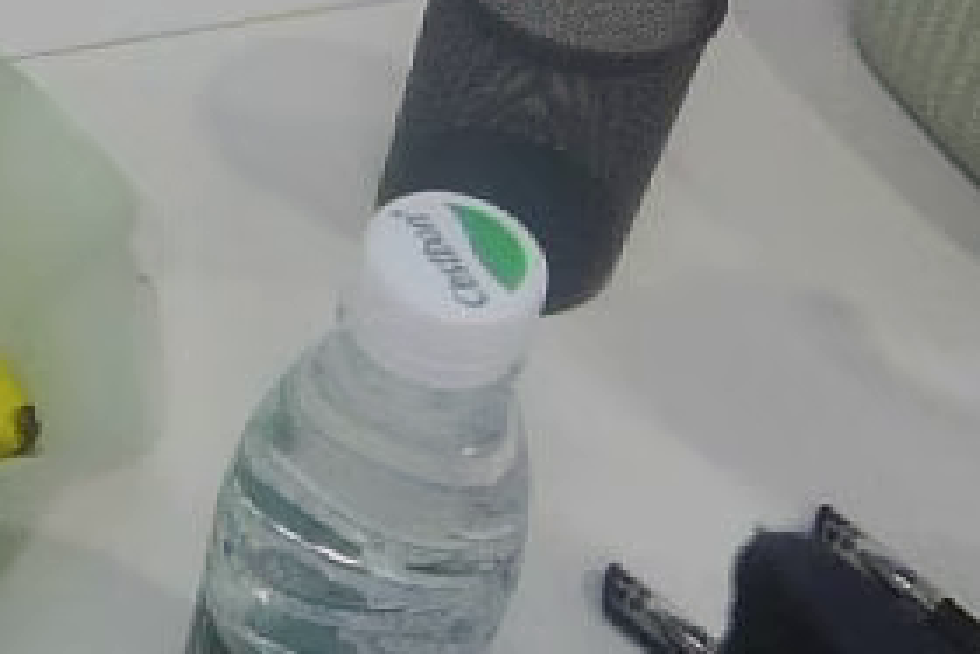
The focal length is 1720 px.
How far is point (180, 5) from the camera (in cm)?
61.1
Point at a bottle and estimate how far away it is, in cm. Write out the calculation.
Location: (369, 526)
Edge pixels: (224, 490), (521, 557)
Span in pixels = √((521 - 224)² + (557 - 490)²) = 304 px
Actual span ≈ 5.6 cm
Depth = focal length · actual span / span in pixels = 1720 · 5.6 / 304 = 31.7 cm
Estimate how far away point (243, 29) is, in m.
0.61
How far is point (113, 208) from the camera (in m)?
0.46
